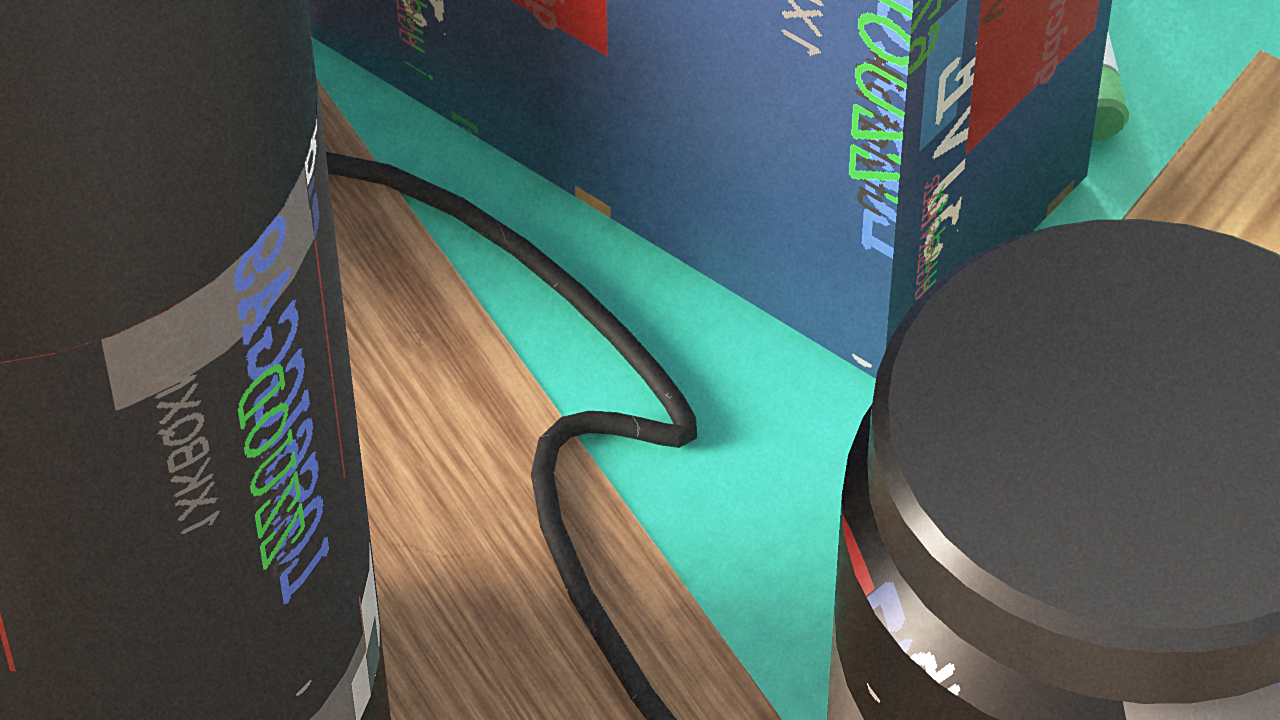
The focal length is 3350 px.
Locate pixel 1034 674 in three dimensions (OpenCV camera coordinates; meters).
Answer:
(0.048, 0.038, 0.407)

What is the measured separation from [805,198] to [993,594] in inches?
5.84

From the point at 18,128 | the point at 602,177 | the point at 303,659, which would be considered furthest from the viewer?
the point at 602,177

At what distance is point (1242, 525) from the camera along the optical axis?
1.331ft

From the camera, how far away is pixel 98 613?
1.335 feet

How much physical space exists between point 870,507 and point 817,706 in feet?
0.315

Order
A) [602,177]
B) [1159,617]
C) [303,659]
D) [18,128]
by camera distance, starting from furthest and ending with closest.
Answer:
[602,177], [303,659], [1159,617], [18,128]

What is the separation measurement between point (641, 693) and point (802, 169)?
0.088 meters

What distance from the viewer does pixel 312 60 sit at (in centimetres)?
38.9

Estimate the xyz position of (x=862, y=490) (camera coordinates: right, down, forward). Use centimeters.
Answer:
(2.9, 1.7, 43.1)

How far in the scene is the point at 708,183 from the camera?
1.818 feet

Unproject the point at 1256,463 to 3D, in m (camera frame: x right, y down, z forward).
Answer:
(0.076, 0.013, 0.412)

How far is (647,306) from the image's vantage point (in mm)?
570

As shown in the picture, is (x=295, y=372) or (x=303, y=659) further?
(x=303, y=659)

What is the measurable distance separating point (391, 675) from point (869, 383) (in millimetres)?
97

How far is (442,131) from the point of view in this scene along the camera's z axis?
0.596m

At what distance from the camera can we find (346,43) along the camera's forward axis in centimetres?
60.3

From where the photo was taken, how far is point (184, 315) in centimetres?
37.6

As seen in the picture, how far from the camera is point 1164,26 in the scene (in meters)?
0.611

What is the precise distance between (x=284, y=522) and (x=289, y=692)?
34 millimetres

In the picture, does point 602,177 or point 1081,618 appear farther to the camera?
point 602,177

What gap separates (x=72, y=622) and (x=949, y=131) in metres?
0.180
